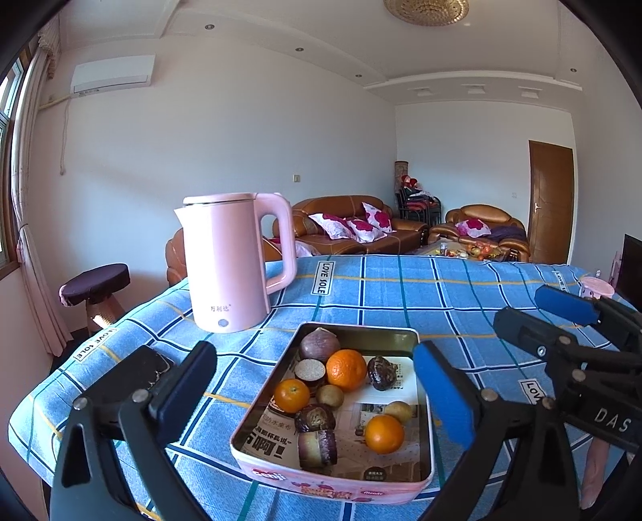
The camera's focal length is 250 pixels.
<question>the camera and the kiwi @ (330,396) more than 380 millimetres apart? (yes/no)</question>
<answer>no</answer>
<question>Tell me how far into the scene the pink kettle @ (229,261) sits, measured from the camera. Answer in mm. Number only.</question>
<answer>349</answer>
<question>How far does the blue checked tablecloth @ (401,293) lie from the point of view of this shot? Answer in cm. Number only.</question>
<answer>43.6</answer>
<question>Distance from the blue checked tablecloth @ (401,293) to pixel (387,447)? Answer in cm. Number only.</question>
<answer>31.6</answer>
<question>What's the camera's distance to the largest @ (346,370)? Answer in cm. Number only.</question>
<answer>23.5</answer>
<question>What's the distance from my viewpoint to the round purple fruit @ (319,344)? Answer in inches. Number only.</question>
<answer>10.5</answer>
